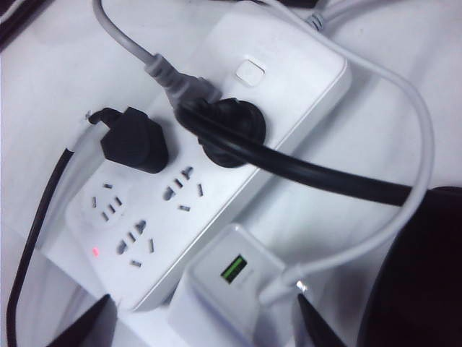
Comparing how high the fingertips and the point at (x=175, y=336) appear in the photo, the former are higher.
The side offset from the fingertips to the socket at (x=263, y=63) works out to 0.023 meters right.
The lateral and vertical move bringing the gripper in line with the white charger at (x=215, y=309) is 0.002 meters right and 0.022 meters down.
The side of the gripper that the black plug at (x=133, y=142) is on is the left.
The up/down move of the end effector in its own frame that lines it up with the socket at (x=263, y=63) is 0.036 meters up.
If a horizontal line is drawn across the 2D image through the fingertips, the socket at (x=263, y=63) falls above it.
